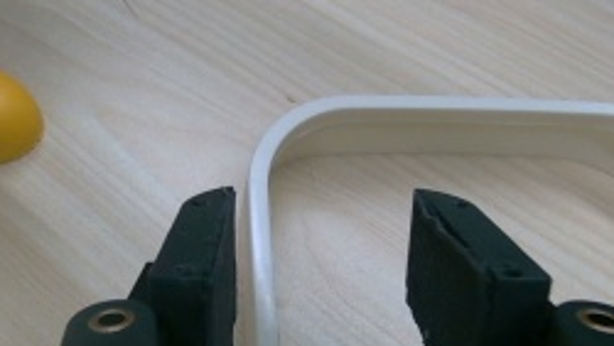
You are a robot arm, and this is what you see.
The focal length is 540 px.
The spot at <566, 234> is at a depth of 20.6 cm.
The spot at <531, 219> is at a depth of 20.7 cm.
The spot at <438, 226> is at a depth of 9.1 cm.
The spot at <494, 45> is at a depth of 27.0 cm.
The spot at <278, 271> is at a depth of 17.5 cm.
The spot at <276, 87> is at a depth of 22.5 cm.
The range from the camera to the spot at <42, 104> is 19.9 cm.
